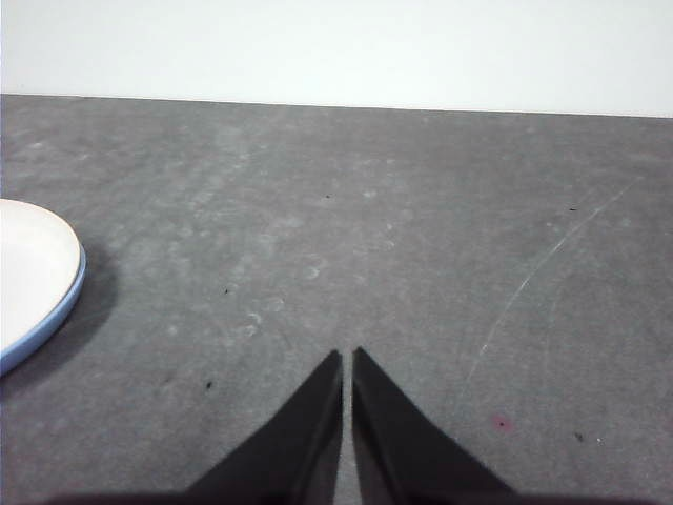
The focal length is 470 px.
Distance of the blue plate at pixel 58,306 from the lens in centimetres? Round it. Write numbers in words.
twenty-eight centimetres
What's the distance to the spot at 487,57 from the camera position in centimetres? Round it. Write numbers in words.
sixty-four centimetres
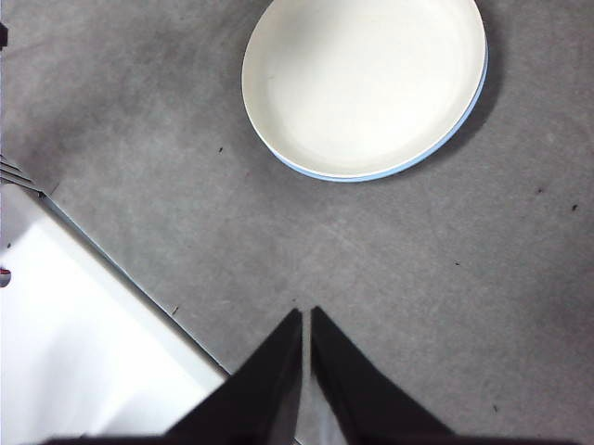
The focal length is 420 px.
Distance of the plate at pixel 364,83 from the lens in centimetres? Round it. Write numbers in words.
thirty-seven centimetres
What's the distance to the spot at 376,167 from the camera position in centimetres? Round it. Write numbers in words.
thirty-three centimetres
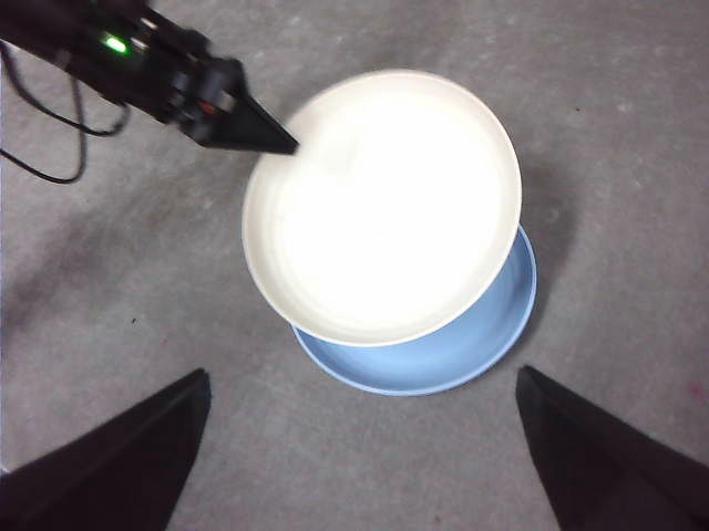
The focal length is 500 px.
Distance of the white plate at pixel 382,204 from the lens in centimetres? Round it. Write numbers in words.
thirty-seven centimetres
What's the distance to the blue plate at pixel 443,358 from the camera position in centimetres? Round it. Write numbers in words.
thirty-eight centimetres
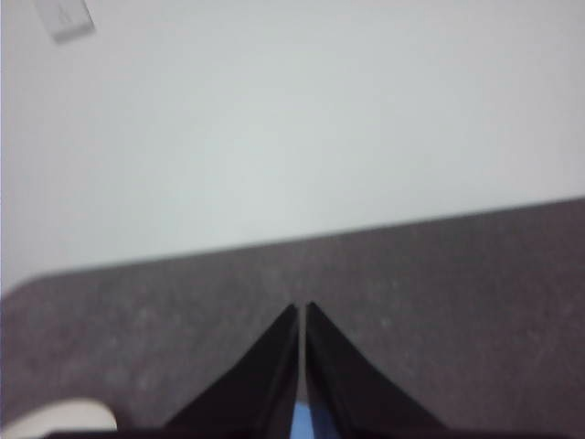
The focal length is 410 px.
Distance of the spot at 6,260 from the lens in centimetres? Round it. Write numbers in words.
ninety-six centimetres
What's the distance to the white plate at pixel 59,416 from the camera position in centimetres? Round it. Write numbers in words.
forty-nine centimetres
